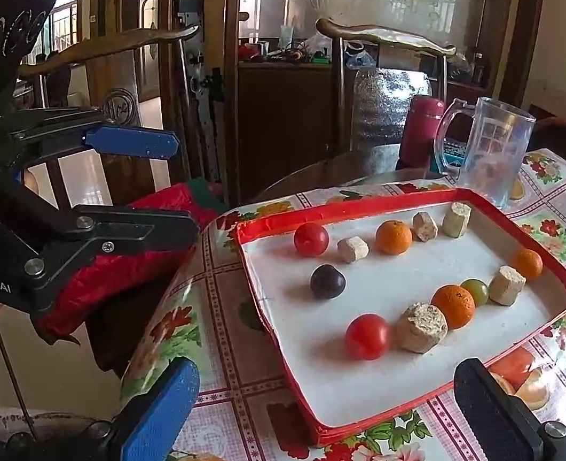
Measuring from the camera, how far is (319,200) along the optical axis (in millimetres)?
394

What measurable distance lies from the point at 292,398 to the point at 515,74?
6.372ft

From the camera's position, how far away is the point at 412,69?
2.570 ft

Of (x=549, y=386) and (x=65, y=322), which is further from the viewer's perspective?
(x=65, y=322)

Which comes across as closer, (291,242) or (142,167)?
(291,242)

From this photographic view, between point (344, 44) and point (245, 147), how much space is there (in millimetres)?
693

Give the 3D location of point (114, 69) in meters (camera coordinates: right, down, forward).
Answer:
(-0.403, -0.383, 0.633)

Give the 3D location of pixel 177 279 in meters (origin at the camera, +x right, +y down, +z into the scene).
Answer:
(-0.102, 0.045, 0.302)

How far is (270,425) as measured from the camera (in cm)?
17.5

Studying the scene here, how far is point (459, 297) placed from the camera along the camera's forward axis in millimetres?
219

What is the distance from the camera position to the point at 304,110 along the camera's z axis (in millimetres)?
1248

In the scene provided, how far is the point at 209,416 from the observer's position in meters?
0.179

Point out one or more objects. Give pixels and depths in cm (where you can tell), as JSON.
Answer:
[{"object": "glass pitcher", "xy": [493, 151]}, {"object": "cork chunk", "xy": [422, 328], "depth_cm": 20.2}, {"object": "tomato", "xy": [368, 337], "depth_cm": 20.0}, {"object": "green fruit", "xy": [475, 291], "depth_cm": 23.7}, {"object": "orange", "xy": [454, 306], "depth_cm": 21.8}]

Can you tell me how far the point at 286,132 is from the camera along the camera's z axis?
130.1 centimetres

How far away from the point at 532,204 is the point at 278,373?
0.447m

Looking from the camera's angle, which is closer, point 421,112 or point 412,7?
point 421,112

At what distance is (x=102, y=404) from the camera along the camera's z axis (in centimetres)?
83.1

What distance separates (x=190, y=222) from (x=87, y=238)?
0.144 ft
